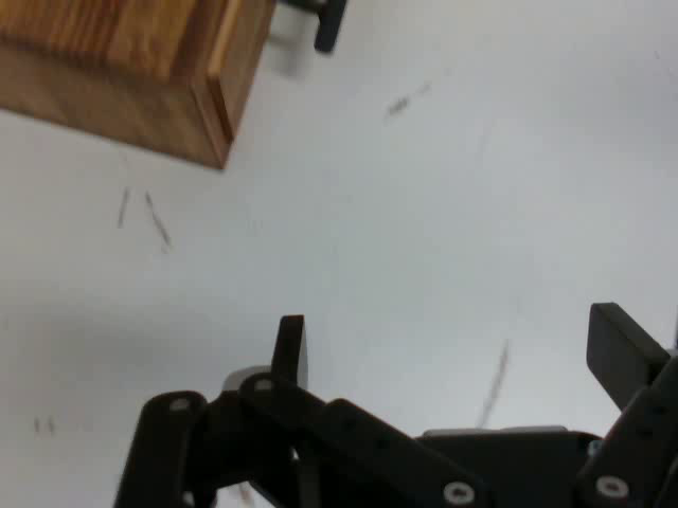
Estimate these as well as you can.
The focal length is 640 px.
Tell me how far it is between the box at pixel <139, 74> and pixel <456, 475>. (Unit: centimetres) Round it.
~32 centimeters.

I'd like the distance from the camera to the box at pixel <139, 74>. (Unit: centimetres) Round it.
~35 centimeters.

Looking at this photo, what's the depth of pixel <493, 277> in centimetres? Round it.
~46 centimeters.

How far is pixel <99, 492> located from pixel <493, 277> in centimetres? Round it.
~30 centimeters.

Estimate depth: pixel <30, 168>. (Unit: centimetres) Round it.
~45 centimeters.

